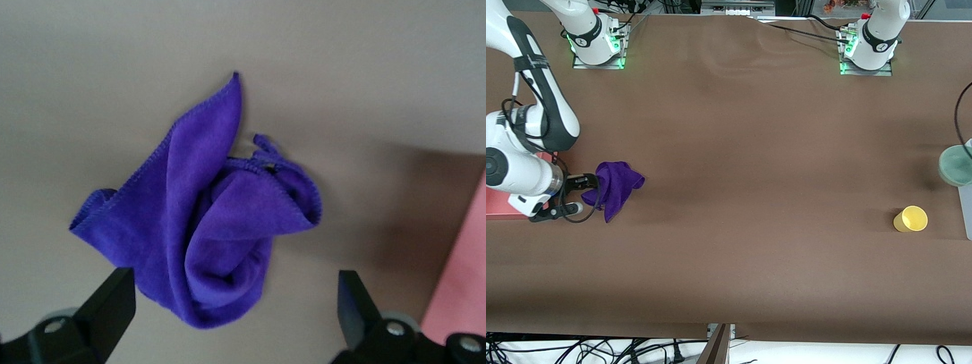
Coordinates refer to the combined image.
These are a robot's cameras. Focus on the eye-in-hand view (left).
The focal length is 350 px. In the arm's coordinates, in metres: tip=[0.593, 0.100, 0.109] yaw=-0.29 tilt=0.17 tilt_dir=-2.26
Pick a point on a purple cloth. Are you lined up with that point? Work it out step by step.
Purple cloth: pixel (211, 220)
Where the gripper would land: (252, 209)
Gap right in the image ≈ -0.029 m
Gap up in the image ≈ -0.010 m
Image right, in the arm's axes = (cos(yaw), sin(yaw)) = (cos(-0.29), sin(-0.29)) = (0.958, -0.286)
Image up, in the arm's axes = (-sin(yaw), cos(yaw)) = (0.286, 0.958)
Move = gap right · image right + gap up · image up = -0.029 · (0.958, -0.286) + (-0.010) · (0.286, 0.958) = (-0.031, -0.001) m
Target = tip + move = (0.593, 0.100) + (-0.031, -0.001) = (0.562, 0.099) m
Length of the move = √((-0.031)² + (-0.001)²) = 0.031 m
Lined up (within 0.02 m)? 0.031 ≥ 0.02, so no
